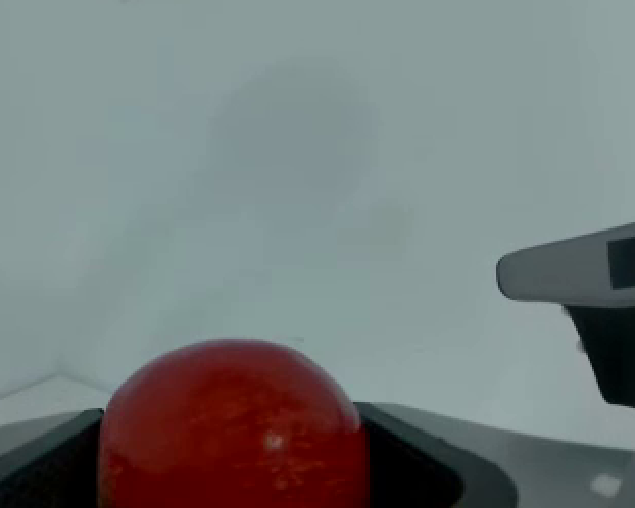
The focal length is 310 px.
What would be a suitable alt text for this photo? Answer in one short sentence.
A shiny red, rounded object sits at the bottom of the view, in front of a plain pale background.
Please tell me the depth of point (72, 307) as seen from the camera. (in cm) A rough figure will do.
about 42 cm
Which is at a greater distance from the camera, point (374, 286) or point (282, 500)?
point (374, 286)
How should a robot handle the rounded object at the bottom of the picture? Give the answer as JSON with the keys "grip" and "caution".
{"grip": "hold it gently and evenly from both sides", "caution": "avoid squeezing hard, as its smooth surface could bruise or slip"}
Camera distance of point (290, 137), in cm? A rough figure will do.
about 46 cm
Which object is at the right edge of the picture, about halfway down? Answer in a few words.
A grey and black gripper-like part
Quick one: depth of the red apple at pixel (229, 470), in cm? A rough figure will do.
about 6 cm
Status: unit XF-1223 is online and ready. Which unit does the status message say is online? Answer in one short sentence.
The unit that is online is XF-1223.
